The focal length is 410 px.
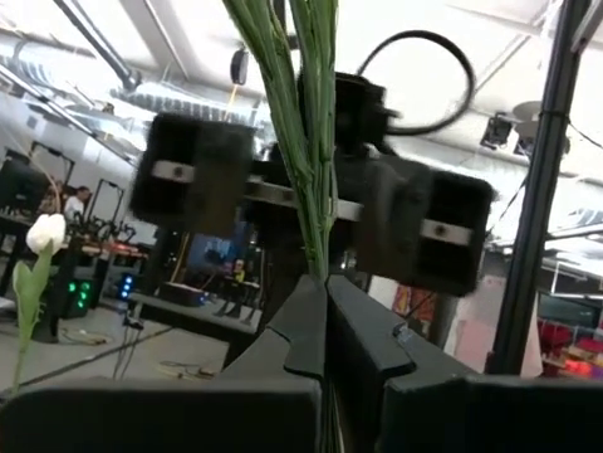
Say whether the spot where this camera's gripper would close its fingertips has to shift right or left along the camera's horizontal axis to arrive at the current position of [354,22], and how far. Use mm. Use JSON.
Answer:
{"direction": "right", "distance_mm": 396}

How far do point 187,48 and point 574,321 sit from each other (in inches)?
218.49

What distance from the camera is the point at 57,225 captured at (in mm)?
432

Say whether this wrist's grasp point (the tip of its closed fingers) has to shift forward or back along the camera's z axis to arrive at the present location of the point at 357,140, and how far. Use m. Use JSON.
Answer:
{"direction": "forward", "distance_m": 0.129}

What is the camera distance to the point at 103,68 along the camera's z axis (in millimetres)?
4593

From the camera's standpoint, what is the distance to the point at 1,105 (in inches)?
193.93

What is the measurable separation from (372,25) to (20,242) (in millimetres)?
4025

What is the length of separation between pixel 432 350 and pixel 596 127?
431.2 centimetres

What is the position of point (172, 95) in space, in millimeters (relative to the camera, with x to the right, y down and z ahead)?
(-1493, -1519, 4662)

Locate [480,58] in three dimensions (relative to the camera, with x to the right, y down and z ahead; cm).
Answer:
(138.8, -130.2, 320.0)

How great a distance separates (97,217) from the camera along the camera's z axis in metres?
5.169

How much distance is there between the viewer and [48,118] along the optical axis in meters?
5.068

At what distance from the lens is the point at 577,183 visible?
4.331 metres

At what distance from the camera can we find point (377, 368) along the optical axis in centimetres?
6.4

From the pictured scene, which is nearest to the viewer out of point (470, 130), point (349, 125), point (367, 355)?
point (367, 355)

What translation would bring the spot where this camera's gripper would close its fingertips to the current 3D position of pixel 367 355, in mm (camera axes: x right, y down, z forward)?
(5, 2, -41)

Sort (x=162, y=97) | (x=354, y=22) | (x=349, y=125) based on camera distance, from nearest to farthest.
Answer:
(x=349, y=125)
(x=354, y=22)
(x=162, y=97)

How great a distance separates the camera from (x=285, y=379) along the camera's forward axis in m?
0.058

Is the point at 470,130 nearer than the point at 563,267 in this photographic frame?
Yes

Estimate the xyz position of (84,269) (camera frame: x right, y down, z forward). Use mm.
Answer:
(-2682, 536, 4911)

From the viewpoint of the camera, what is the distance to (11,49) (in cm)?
444.3

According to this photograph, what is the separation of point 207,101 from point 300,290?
16.100 feet

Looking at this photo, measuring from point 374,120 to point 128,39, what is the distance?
4647 millimetres

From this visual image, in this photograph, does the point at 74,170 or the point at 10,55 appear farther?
the point at 74,170

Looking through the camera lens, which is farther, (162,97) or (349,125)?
(162,97)

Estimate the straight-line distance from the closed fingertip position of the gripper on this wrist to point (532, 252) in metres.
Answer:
0.650

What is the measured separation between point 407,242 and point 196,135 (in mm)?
118
